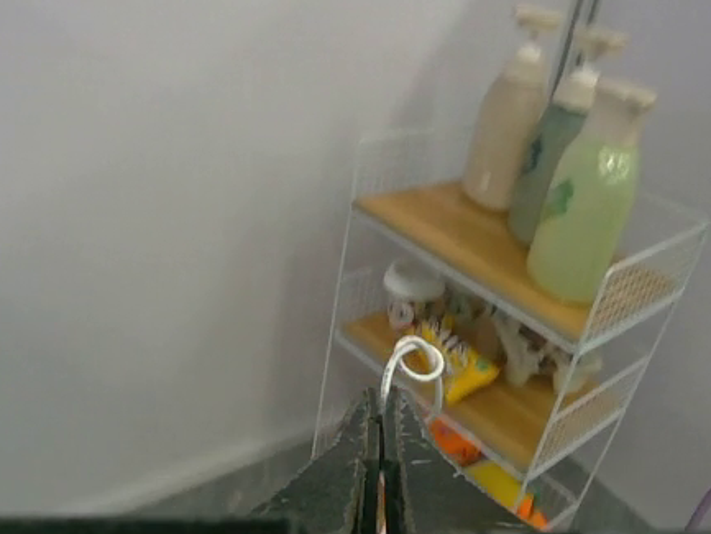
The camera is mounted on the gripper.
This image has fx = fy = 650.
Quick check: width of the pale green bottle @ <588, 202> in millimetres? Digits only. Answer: 69
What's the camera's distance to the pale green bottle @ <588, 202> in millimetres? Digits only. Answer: 530
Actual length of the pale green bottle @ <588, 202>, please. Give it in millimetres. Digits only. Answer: 183
